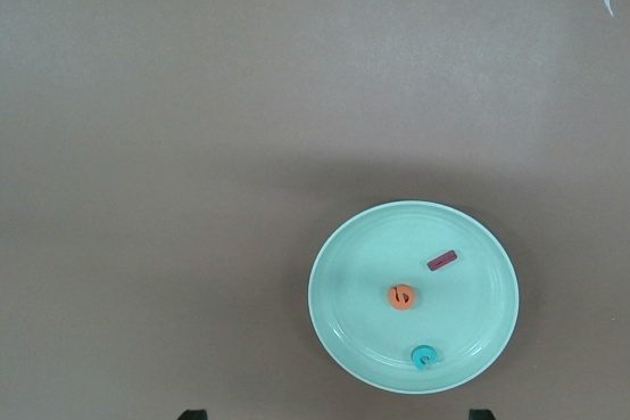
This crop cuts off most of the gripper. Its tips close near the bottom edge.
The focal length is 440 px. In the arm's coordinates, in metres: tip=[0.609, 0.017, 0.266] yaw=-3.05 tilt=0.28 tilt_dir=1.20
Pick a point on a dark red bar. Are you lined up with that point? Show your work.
Dark red bar: pixel (450, 255)
Spot straight below the gripper: (391, 225)
Error right in the image: about 0.056 m
Error up in the image: about -0.028 m
Image right, in the arm's axes = (cos(yaw), sin(yaw)) = (cos(-3.05), sin(-3.05)) = (-0.996, -0.091)
Image up, in the arm's axes = (-sin(yaw), cos(yaw)) = (0.091, -0.996)
Move = error right * image right + error up * image up = 0.056 * (-0.996, -0.091) + (-0.028) * (0.091, -0.996) = (-0.058, 0.023) m
New position = tip + move = (0.609, 0.017) + (-0.058, 0.023) = (0.551, 0.040) m
Distance to move = sqrt((-0.058)^2 + 0.023^2) = 0.062 m
Lined up (within 0.02 m)? 0.062 >= 0.02, so no
